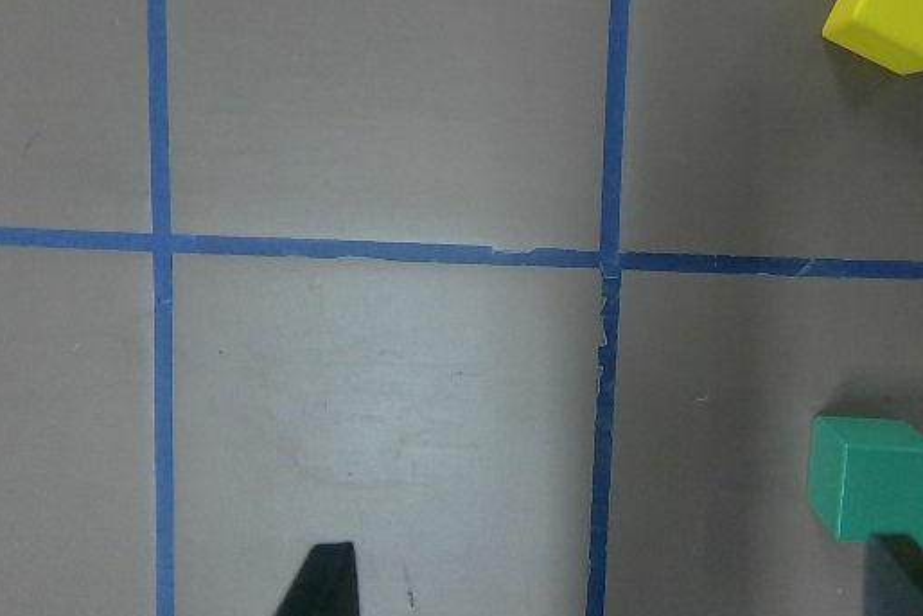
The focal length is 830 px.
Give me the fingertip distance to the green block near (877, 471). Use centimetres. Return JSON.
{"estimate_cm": 28.7}
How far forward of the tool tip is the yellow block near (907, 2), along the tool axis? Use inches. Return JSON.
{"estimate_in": 9.3}
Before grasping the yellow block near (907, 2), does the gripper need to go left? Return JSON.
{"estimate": false}
